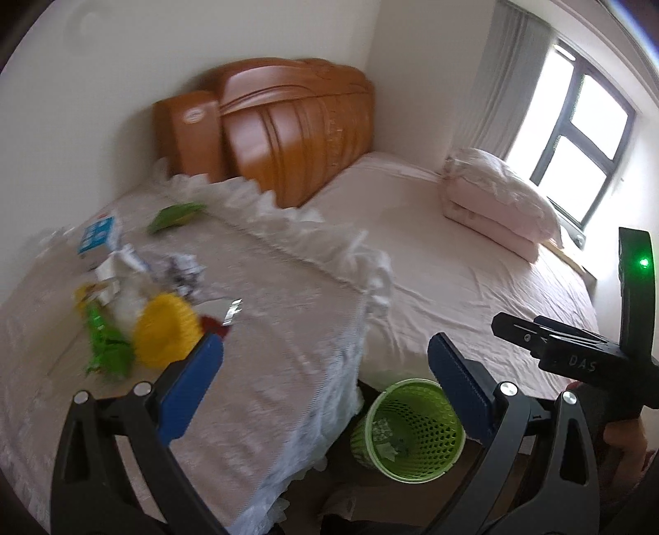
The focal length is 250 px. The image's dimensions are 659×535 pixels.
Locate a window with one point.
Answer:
[585,144]

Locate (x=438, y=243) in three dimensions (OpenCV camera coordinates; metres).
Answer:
(0.485, -0.110, 1.008)

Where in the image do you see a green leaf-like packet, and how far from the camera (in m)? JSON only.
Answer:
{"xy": [175, 214], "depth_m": 0.351}

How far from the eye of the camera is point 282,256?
13.94 inches

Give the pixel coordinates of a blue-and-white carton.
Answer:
(97, 237)

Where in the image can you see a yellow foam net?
[167,336]

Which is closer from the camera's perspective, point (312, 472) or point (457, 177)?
point (312, 472)

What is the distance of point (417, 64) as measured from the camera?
115.9cm

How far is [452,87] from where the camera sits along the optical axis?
1.168 metres

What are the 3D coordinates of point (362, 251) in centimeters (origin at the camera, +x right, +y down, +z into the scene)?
(5.4, -2.6, 36.8)

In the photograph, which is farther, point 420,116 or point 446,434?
point 420,116

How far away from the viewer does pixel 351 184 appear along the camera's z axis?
3.959 ft

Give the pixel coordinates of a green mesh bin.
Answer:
(408, 432)

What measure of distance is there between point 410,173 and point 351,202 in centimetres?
64.7

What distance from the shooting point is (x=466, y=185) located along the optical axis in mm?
1011

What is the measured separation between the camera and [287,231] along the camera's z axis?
37.6cm

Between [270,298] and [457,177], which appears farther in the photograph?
[457,177]

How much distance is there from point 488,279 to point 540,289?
1.360 feet

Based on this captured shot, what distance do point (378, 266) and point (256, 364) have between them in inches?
8.30

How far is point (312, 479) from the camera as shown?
70.0 centimetres

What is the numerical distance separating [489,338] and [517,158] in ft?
6.381

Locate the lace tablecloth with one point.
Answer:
(268, 329)

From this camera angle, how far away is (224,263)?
1.092 ft
